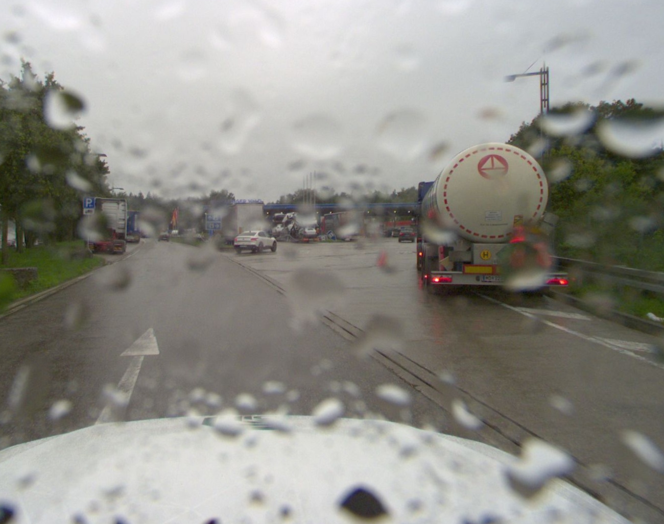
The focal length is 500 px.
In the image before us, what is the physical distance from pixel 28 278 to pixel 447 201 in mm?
10260

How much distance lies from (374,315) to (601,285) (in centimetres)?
628

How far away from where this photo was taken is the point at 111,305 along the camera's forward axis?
985 centimetres

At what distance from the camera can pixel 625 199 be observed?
118 ft

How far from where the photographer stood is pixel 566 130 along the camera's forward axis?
40.4 m

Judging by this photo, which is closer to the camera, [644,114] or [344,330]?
[344,330]

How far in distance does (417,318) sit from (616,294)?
13.7 feet

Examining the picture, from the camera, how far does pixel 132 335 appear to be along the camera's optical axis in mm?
7133

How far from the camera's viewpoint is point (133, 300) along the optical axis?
10622mm

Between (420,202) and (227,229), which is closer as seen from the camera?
(420,202)

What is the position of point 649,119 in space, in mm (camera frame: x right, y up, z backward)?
(25647, 11872, -46489)

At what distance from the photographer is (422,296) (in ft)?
35.2

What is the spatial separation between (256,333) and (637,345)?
4.93 m

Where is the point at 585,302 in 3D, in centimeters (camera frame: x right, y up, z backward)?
(448, -69, -1027)

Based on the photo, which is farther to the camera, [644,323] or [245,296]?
[245,296]

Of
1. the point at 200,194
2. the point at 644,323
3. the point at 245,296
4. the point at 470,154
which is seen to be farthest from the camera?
the point at 200,194

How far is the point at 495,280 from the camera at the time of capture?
1056cm

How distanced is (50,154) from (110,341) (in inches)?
576

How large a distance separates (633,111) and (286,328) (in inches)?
2005

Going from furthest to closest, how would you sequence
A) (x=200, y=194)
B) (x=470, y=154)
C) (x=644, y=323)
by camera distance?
(x=200, y=194) > (x=470, y=154) > (x=644, y=323)

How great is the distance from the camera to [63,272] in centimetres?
1644

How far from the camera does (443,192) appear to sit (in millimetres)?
10781

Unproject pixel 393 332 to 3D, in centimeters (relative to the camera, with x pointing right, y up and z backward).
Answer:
(83, -102, -775)
